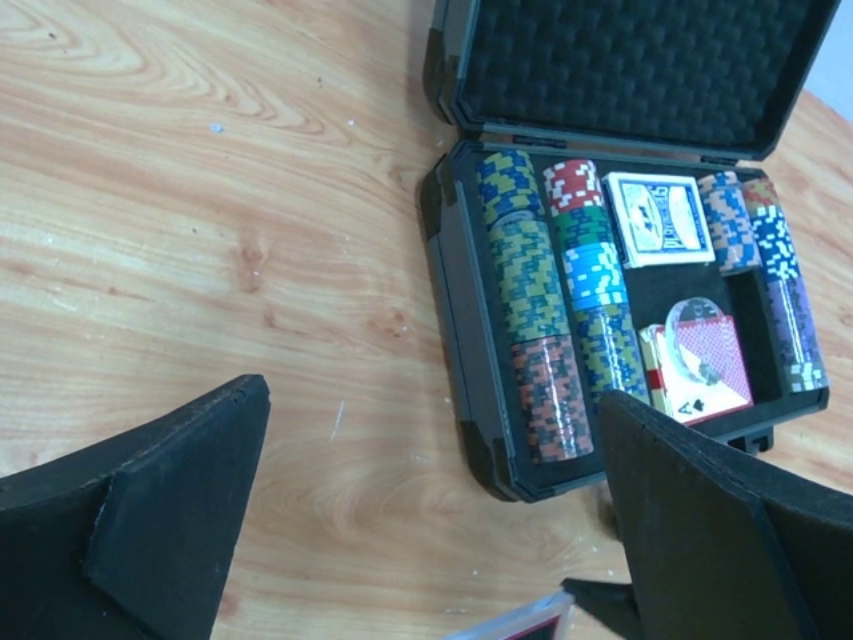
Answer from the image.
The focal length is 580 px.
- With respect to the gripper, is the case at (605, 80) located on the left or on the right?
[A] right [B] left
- A
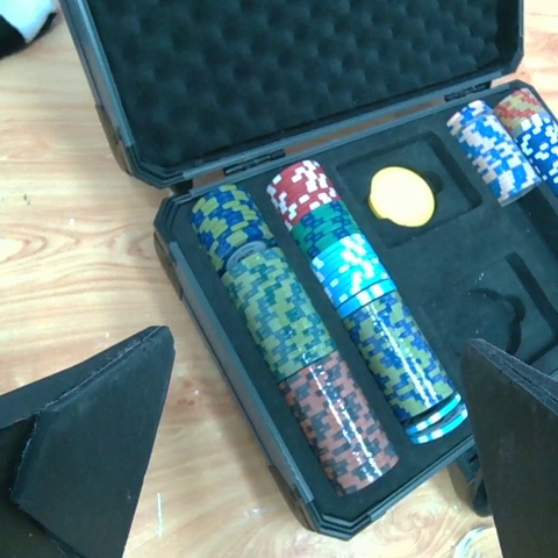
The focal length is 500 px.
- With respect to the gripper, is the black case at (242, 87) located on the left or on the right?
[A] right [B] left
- B
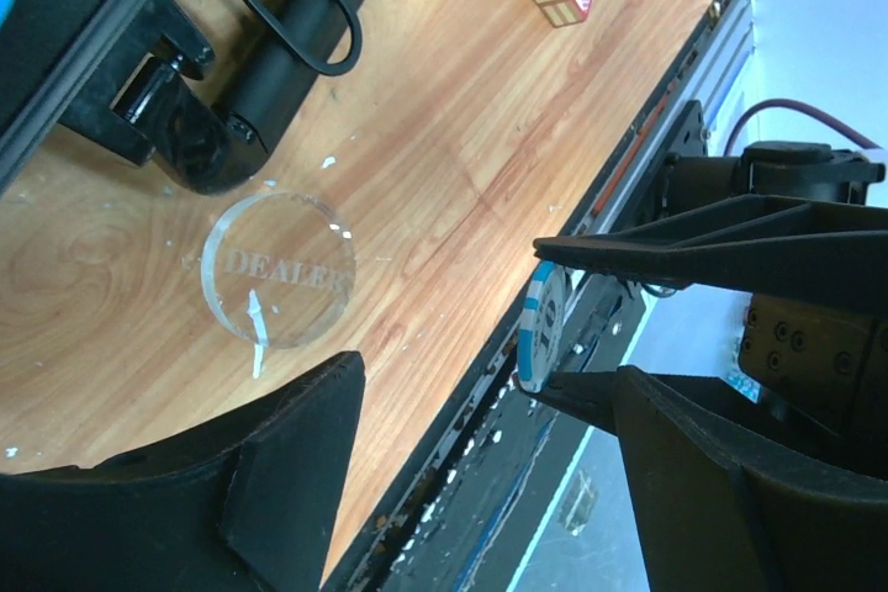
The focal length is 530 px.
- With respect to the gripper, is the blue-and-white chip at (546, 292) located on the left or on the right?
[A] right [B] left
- A
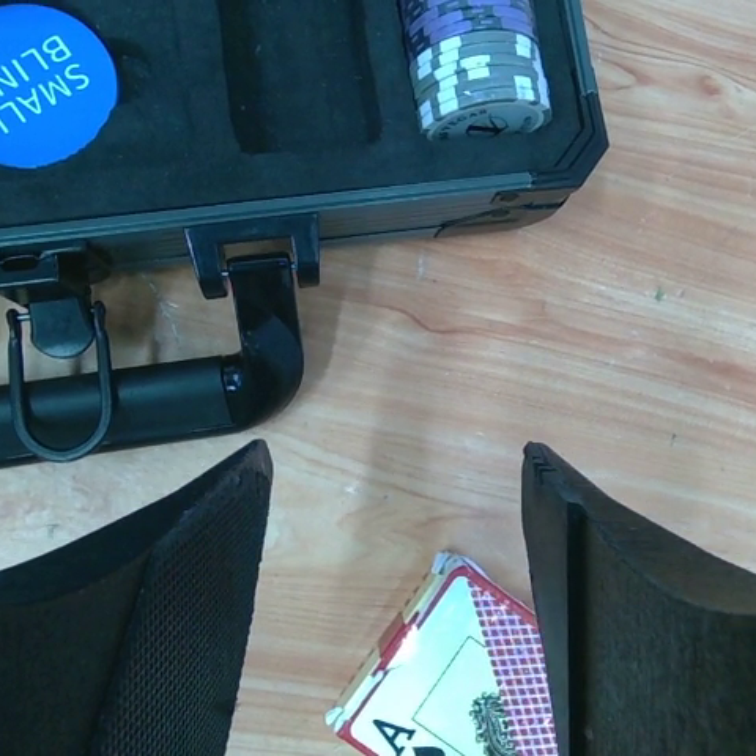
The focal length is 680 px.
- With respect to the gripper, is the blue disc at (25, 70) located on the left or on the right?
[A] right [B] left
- B
